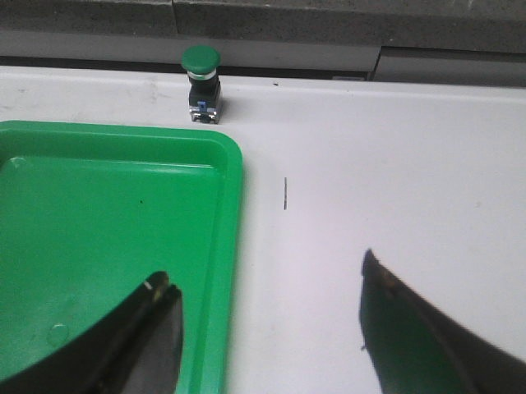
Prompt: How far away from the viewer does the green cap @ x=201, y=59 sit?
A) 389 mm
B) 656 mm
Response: A

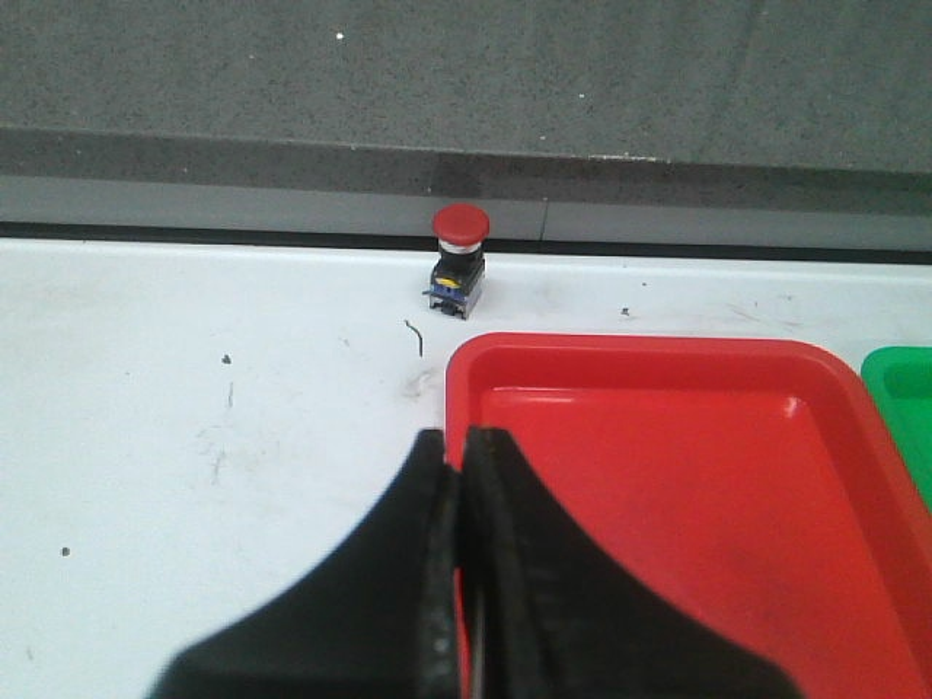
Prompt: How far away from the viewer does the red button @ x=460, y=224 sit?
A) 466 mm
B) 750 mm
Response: A

